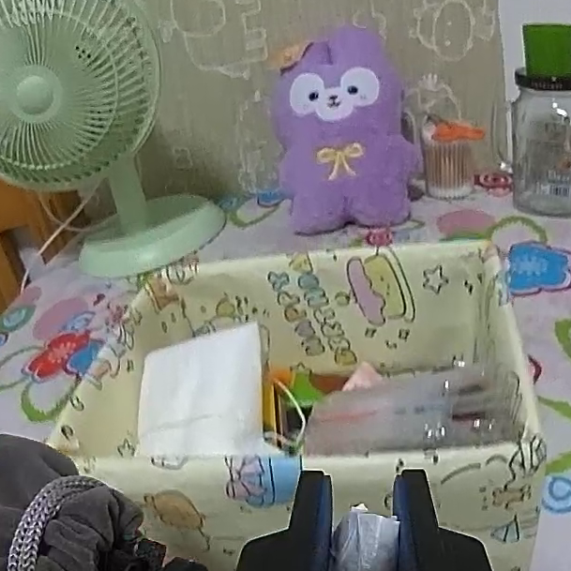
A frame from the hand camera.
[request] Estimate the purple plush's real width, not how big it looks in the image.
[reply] Around 124 mm, I'd say.
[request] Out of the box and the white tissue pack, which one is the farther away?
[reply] The white tissue pack, it's more distant.
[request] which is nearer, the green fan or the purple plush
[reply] That's the green fan.
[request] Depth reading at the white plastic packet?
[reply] About 113 mm.
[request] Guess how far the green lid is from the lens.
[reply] The green lid sits about 451 mm away.
